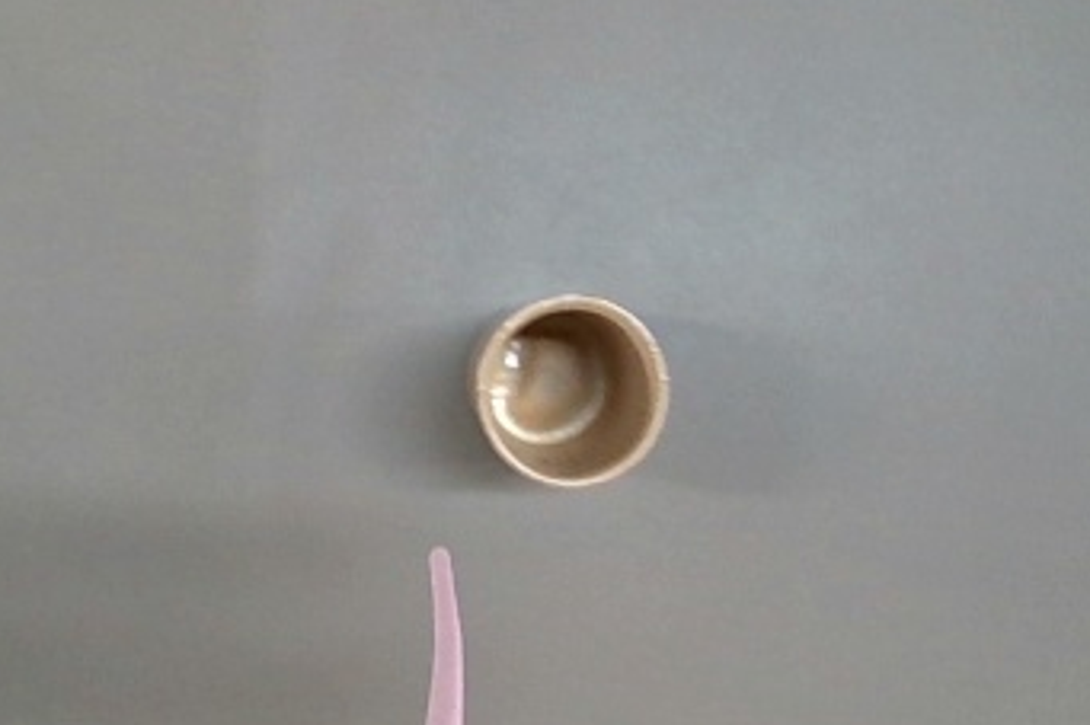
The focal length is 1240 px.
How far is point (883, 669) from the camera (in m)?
0.66
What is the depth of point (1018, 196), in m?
0.64
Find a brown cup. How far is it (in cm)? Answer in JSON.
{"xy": [567, 378], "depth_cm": 62.5}
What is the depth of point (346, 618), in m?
0.64
